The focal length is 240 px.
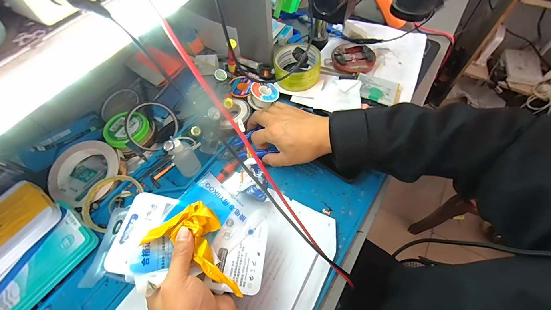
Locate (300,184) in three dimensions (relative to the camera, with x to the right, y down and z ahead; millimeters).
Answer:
(41, 49, 398)

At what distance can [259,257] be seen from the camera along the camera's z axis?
0.302 meters

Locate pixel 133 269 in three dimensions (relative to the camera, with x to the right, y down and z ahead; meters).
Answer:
(-0.146, 0.118, 0.248)

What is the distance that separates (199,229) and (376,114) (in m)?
0.263

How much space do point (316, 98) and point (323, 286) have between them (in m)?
0.309

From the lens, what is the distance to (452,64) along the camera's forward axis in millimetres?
1335

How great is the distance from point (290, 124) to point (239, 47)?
26.1cm

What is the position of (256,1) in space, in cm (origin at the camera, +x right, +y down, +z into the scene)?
(-3.1, -25.8, 40.4)

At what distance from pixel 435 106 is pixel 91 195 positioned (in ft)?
5.528

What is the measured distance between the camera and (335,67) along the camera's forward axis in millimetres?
487

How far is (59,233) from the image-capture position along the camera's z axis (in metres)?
0.324

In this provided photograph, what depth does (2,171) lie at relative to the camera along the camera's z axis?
1.142 ft

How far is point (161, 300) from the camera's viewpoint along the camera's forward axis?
0.778ft

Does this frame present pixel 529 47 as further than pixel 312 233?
Yes

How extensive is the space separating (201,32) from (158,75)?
0.133 meters

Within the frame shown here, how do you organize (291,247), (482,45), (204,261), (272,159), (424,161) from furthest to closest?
(482,45) → (272,159) → (291,247) → (424,161) → (204,261)

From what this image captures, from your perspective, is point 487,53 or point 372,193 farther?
point 487,53

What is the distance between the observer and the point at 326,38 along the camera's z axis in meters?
0.518

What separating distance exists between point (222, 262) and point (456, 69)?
1.622 metres

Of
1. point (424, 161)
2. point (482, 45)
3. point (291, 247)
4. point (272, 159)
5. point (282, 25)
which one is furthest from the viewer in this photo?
point (482, 45)

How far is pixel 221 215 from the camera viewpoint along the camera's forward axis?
315 mm

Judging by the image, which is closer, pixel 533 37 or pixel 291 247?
pixel 291 247

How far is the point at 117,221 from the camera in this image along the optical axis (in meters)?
0.288
